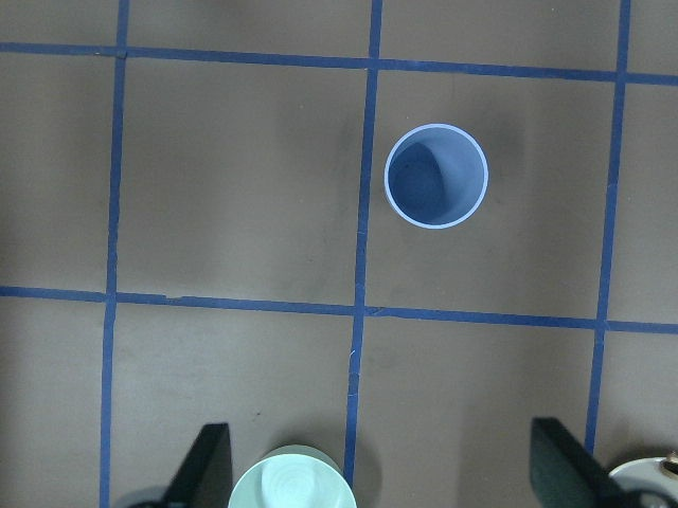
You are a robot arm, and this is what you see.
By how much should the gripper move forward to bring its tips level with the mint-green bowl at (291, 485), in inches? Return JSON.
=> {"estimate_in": 12.2}
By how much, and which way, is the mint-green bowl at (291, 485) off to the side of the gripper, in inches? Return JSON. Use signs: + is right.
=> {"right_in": -2.5}
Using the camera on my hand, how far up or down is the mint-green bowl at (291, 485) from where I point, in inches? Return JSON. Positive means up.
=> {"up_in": -8.1}
